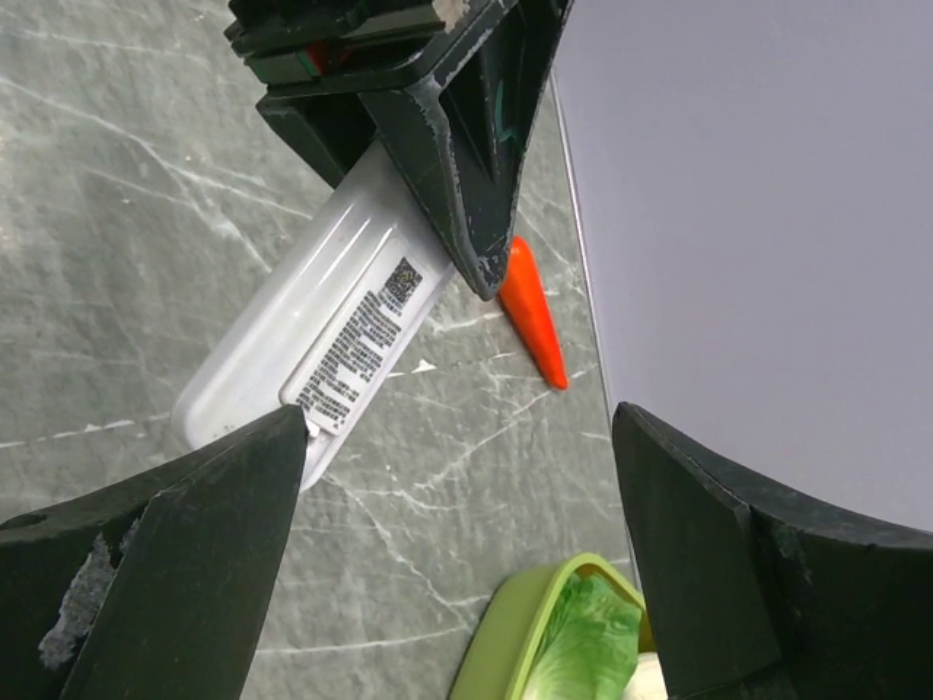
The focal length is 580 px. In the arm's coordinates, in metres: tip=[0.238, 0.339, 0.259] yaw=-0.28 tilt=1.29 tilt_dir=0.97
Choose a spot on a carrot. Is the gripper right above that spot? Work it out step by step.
Carrot: at (522, 298)
Spot straight below the gripper: (134, 461)
Gap right in the picture ≈ 0.306 m
Gap up in the picture ≈ 0.172 m
Picture right, in the arm's axes = (cos(yaw), sin(yaw)) = (cos(-0.28), sin(-0.28)) = (0.961, -0.276)
Picture up, in the arm's axes = (-sin(yaw), cos(yaw)) = (0.276, 0.961)
Move = gap right · picture right + gap up · picture up = 0.306 · (0.961, -0.276) + 0.172 · (0.276, 0.961) = (0.342, 0.081) m
Target = tip + move = (0.238, 0.339) + (0.342, 0.081) = (0.580, 0.420) m
Length of the move = √(0.342² + 0.081²) = 0.351 m
Lined up (within 0.02 m)? 0.351 ≥ 0.02, so no
